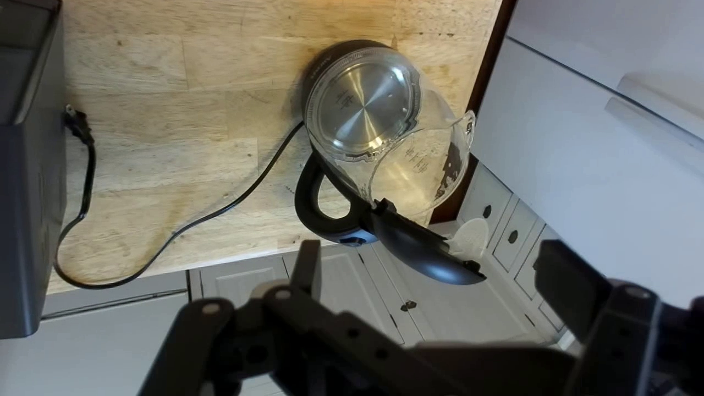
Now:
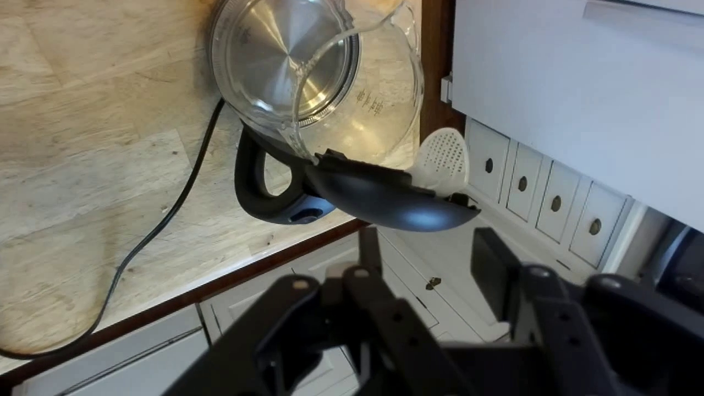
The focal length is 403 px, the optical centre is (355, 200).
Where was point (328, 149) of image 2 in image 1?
[385, 199]
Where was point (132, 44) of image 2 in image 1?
[249, 70]
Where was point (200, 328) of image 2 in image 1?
[185, 290]
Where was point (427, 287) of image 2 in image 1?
[402, 308]
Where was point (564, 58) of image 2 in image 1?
[579, 138]
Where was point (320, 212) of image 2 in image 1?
[363, 241]
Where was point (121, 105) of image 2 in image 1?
[224, 112]
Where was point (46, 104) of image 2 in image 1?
[172, 99]
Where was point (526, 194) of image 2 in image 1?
[514, 248]
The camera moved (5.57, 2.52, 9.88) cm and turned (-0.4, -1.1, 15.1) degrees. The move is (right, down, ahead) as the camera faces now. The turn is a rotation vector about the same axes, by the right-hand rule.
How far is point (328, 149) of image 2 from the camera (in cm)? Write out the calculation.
In image 1: (385, 199)
Lens distortion: small
Corrected for the turn = (385, 199) rotated by (0.4, 1.1, -15.1) degrees = (391, 187)
Shift in x = 391 − 328 = 63 px
Pixels from centre = 391 − 355 = 36 px
Depth = (focal length × move right − pixels from centre × move ahead) / shift = (403 × 5.57 − 36 × 9.88) / 63 = (2244.71 − 355.68) / 63 = 1889.03 / 63 = 30.0 cm
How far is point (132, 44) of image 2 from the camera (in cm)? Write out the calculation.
In image 1: (249, 70)
Lens distortion: small
Corrected for the turn = (249, 70) rotated by (0.4, 1.1, -15.1) degrees = (227, 99)
Shift in x = 227 − 132 = 95 px
Pixels from centre = 227 − 355 = -128 px
Depth = (focal length × move right − pixels from centre × move ahead) / shift = (403 × 5.57 − (-128) × 9.88) / 95 = (2244.71 − (-1264.64)) / 95 = 3509.35 / 95 = 36.9 cm
